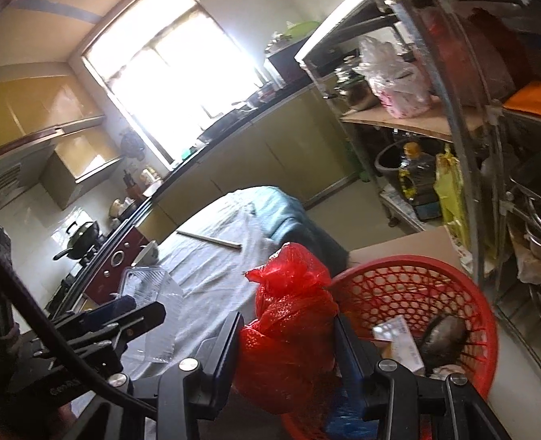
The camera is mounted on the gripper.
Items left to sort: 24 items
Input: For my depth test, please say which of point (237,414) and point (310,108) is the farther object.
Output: point (310,108)
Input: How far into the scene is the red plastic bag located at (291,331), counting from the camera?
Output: 3.9 inches
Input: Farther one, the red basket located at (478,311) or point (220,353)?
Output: the red basket located at (478,311)
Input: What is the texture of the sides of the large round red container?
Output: Perforated with many small holes
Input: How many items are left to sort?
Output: 24 items
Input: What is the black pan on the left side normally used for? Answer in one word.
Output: Cooking
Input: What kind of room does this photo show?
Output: It shows a kitchen with a counter, cabinets and a metal storage rack.
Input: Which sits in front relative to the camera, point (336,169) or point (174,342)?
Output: point (174,342)
